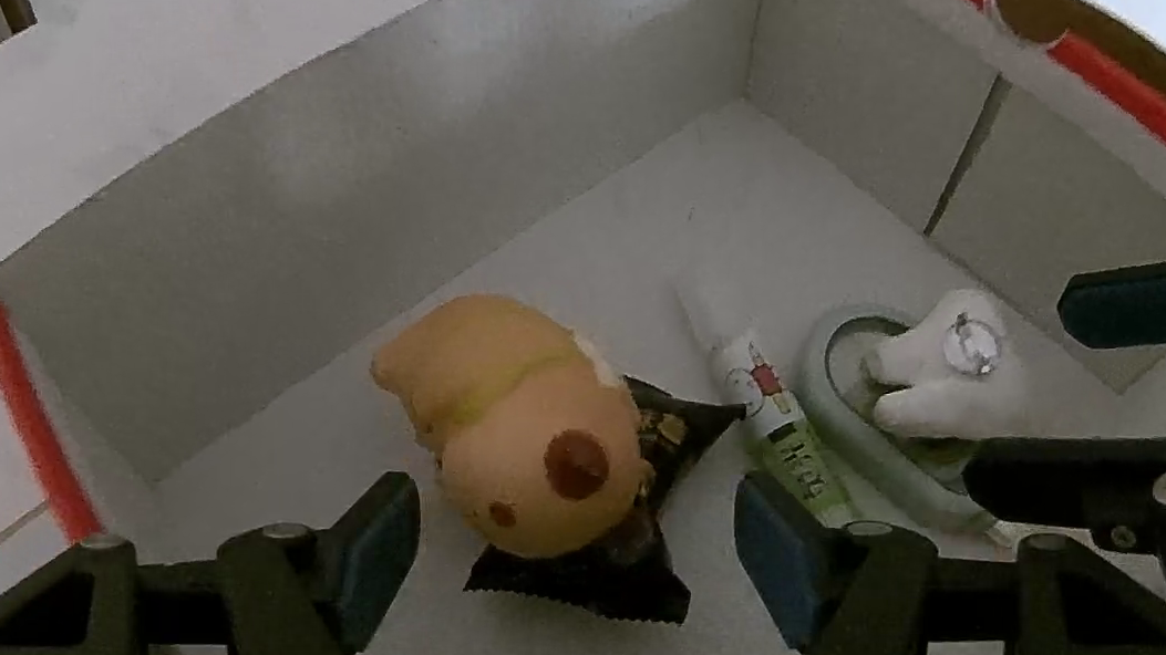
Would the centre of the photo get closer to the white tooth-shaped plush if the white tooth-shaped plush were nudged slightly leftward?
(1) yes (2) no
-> 1
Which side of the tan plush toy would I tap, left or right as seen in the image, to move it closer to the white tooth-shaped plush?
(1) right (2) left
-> 2
